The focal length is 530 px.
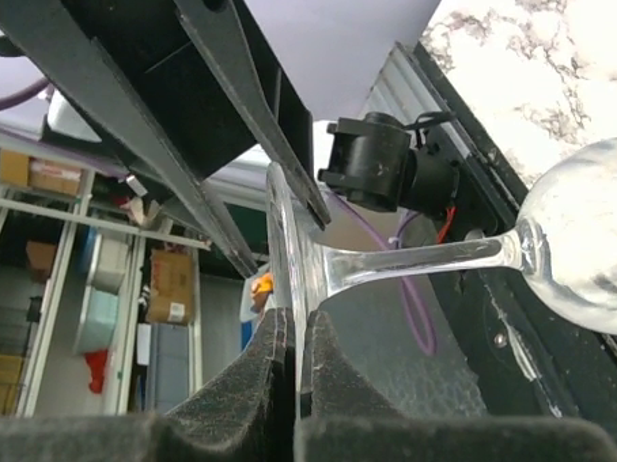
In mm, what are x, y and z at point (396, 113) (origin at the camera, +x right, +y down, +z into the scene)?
(122, -162, 741)

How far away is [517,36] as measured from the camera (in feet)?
1.772

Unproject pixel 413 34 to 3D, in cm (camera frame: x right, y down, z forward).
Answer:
(15.3, -28.4, 77.7)

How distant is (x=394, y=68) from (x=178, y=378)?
181.1 cm

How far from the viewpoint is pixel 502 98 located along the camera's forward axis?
542mm

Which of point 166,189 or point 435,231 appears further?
point 435,231

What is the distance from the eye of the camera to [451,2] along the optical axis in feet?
2.191

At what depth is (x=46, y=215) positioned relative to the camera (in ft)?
8.214

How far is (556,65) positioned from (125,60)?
1.388ft

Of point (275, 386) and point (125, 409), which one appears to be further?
point (125, 409)

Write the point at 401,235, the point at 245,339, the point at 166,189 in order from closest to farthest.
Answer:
the point at 166,189 → the point at 401,235 → the point at 245,339

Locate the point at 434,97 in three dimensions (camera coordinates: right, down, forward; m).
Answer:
(0.156, -0.165, 0.660)

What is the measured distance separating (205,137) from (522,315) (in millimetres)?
354

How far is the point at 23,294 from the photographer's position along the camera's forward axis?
2.432 metres

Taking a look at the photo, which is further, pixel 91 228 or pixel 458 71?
pixel 91 228

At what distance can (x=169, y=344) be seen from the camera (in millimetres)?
2333

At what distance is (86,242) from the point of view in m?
2.677

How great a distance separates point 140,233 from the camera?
2.597 metres

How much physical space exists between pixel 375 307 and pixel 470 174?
215mm

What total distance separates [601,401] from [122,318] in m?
2.328

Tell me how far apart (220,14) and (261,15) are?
59.1 centimetres

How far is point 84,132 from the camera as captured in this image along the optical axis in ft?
1.704

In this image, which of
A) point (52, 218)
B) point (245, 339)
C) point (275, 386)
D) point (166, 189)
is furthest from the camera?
point (245, 339)
